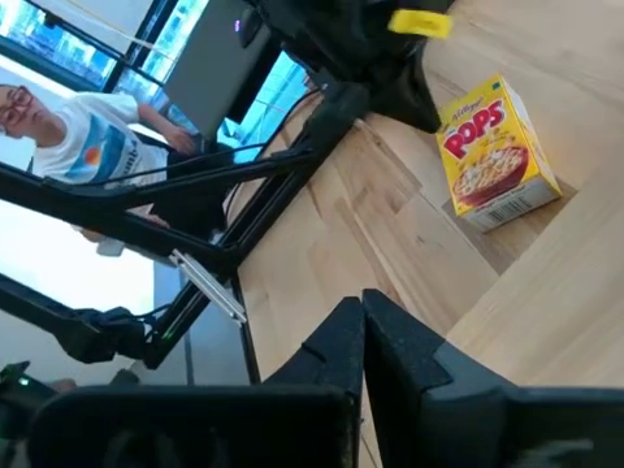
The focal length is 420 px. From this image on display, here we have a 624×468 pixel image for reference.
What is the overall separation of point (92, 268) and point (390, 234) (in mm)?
3005

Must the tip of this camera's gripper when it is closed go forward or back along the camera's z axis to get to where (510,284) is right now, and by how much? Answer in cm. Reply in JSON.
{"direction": "forward", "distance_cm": 18.5}

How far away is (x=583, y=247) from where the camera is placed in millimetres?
265

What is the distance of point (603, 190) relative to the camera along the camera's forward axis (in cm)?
26.8

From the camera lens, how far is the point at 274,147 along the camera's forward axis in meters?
0.744

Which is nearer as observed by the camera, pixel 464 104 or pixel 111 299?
pixel 464 104

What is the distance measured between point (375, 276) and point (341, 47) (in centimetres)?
23.4

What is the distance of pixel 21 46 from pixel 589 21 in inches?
134.31

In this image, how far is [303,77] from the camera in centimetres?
73.3

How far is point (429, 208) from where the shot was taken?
43.0 centimetres

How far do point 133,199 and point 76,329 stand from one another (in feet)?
0.988

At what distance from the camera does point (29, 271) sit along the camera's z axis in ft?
8.923

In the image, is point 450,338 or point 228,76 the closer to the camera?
point 450,338

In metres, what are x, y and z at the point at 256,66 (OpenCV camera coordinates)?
(-0.108, -0.328, 0.830)

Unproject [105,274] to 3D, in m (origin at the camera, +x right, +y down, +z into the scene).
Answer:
(-1.459, 0.291, 3.006)

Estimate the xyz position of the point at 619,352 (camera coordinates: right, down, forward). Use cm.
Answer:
(17.3, 6.7, 23.1)

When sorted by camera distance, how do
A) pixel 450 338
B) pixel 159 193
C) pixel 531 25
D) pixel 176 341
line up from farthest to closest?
pixel 176 341 → pixel 159 193 → pixel 531 25 → pixel 450 338

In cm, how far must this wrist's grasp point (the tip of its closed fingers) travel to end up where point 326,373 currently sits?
4.6

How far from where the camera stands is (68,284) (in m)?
2.831

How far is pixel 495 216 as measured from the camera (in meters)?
0.354

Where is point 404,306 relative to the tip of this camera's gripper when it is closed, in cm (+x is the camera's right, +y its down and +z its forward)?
(7.8, 5.2, 30.2)

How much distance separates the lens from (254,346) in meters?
0.584

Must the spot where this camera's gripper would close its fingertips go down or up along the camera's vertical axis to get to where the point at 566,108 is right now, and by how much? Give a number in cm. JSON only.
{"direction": "up", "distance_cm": 12.6}

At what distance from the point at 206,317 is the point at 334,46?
1.726ft

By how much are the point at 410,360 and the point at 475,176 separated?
1.042 ft

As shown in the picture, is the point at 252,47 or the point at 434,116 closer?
the point at 434,116

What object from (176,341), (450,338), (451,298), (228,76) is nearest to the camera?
(450,338)
